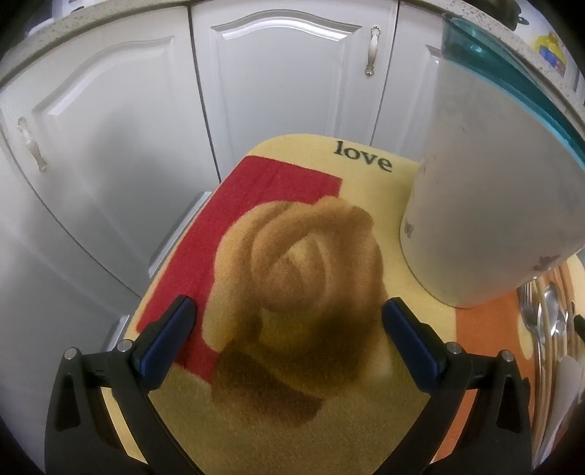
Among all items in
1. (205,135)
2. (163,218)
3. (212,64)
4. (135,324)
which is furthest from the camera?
(205,135)

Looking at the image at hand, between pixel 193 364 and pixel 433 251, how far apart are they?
13.0cm

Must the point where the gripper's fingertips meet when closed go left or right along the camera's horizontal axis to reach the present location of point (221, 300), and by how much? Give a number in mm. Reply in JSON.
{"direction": "left", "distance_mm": 35}

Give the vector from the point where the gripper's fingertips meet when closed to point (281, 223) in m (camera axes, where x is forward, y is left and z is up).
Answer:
(0.009, 0.004, 0.045)

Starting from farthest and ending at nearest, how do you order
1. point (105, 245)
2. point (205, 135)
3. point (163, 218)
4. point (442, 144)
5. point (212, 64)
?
1. point (205, 135)
2. point (163, 218)
3. point (212, 64)
4. point (105, 245)
5. point (442, 144)

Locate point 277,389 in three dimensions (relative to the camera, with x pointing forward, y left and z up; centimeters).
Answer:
(8.6, 0.5, -6.8)

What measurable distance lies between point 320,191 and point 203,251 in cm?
8.9

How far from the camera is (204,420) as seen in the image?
2.90 inches

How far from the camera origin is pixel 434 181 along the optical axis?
0.085 m

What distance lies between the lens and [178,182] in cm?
55.5

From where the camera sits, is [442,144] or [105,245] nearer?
[442,144]

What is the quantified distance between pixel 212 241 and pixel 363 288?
0.298ft

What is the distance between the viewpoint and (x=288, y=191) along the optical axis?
156 millimetres

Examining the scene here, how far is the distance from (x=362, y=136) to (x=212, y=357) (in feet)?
1.637

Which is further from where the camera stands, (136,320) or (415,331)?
(136,320)

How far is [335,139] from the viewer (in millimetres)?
201

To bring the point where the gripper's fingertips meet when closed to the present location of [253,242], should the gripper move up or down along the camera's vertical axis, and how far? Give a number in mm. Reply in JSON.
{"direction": "up", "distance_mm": 33}

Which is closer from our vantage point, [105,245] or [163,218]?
[105,245]

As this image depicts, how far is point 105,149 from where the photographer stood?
28.9cm

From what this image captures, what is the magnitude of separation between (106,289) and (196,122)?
488mm

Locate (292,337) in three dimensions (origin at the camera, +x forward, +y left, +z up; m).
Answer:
(0.101, -0.001, -0.047)

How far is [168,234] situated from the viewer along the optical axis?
58.2 centimetres

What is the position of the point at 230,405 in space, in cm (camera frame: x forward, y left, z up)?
(8.0, 2.7, -7.6)

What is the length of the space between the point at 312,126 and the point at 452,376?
0.524 m

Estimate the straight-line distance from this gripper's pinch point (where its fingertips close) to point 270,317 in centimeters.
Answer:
2.6

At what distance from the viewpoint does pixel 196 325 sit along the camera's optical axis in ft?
0.332

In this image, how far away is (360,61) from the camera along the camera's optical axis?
31.2 cm
